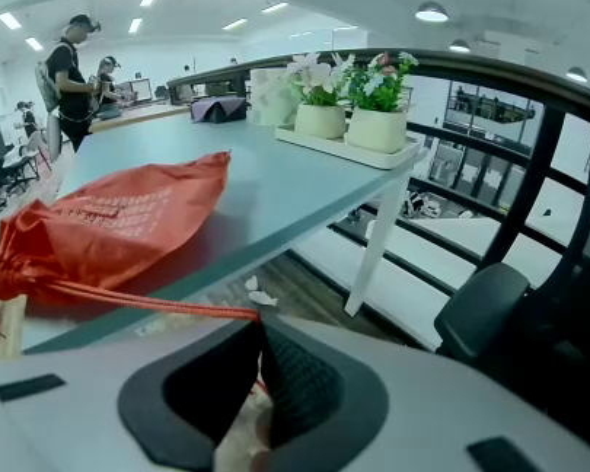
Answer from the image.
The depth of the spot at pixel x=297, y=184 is 12.5 inches.
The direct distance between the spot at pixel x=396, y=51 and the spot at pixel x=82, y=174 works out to 35.7 inches.
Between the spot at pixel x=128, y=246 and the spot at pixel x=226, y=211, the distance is 4.9 inches.
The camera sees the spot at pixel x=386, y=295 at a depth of 37.9 inches.
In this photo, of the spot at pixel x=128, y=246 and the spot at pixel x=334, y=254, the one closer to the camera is the spot at pixel x=128, y=246.
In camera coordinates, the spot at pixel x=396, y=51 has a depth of 19.7 inches.
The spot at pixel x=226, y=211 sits 10.0 inches from the camera.
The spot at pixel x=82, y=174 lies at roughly 13.6 inches from the camera.
